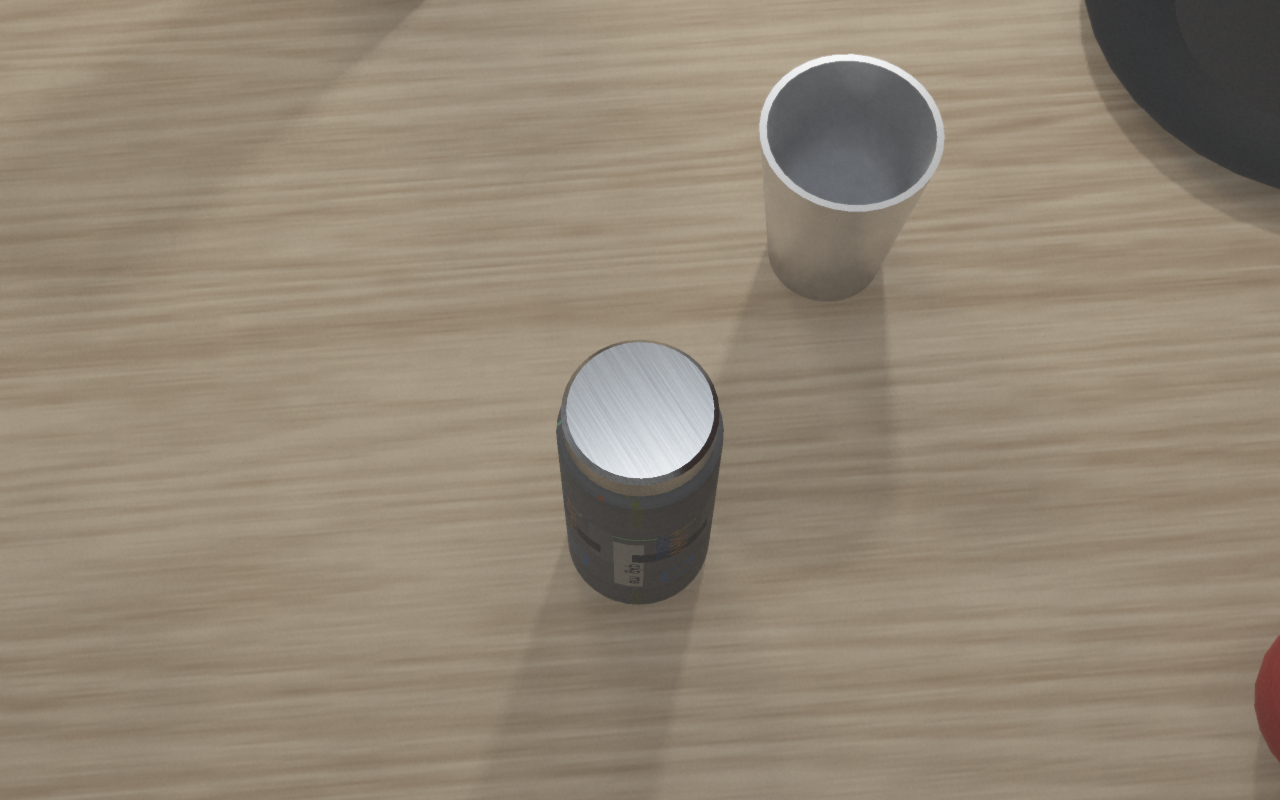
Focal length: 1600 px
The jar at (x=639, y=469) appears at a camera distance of 0.56m.
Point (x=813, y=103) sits 0.70m from the camera.
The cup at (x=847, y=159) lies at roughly 0.74m from the camera.
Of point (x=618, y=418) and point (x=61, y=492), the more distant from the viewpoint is point (x=61, y=492).
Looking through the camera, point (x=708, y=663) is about 0.68m away.
